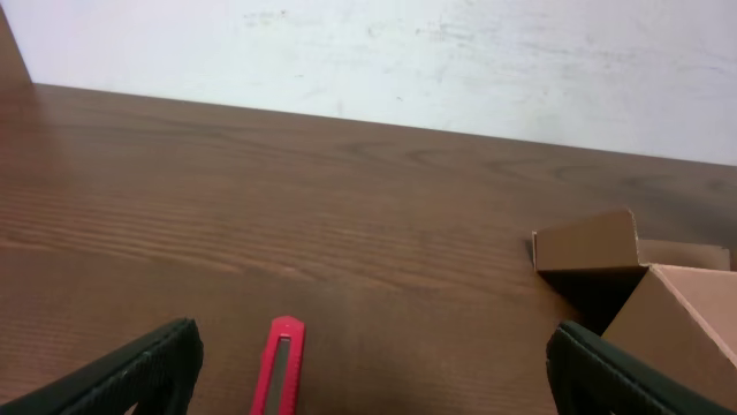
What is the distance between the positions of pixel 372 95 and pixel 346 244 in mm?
290

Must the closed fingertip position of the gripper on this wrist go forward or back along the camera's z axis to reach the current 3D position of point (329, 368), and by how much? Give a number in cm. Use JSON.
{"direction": "forward", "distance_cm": 15.6}

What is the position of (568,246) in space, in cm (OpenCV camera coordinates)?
(15.9, 3.1, 30.2)

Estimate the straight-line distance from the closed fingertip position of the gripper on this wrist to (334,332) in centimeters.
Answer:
19.0

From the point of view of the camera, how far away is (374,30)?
0.507 meters

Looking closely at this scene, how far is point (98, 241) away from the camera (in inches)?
12.76

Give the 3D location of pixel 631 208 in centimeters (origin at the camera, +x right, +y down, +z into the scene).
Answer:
(32.6, 0.0, 46.5)

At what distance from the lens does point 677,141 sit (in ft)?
1.872

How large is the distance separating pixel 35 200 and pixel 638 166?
2.513ft

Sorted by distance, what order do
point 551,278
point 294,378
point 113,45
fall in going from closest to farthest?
1. point 294,378
2. point 551,278
3. point 113,45

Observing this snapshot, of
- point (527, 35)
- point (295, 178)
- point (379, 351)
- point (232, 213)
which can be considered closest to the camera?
point (379, 351)

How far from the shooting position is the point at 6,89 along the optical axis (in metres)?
0.560

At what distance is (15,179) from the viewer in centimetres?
38.4

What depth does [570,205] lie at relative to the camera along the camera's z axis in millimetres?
452

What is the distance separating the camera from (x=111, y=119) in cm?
51.7

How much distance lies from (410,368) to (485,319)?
0.260 feet

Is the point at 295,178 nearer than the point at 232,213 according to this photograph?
No

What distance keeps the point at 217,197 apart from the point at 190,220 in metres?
0.043

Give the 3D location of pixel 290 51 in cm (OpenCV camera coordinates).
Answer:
(-11.6, -22.4, 53.2)

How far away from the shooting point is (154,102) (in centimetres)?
57.9

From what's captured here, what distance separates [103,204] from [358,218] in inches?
9.97

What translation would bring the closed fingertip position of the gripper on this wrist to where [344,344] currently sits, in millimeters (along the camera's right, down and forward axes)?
(-18, 64, 173)

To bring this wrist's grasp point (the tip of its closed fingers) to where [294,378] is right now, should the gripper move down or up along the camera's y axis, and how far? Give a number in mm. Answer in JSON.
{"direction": "down", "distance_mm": 73}

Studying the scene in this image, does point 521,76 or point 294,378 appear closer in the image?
point 294,378

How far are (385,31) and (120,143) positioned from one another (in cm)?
37.2

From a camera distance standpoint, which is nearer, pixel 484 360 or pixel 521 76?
pixel 484 360

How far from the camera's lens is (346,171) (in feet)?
1.523
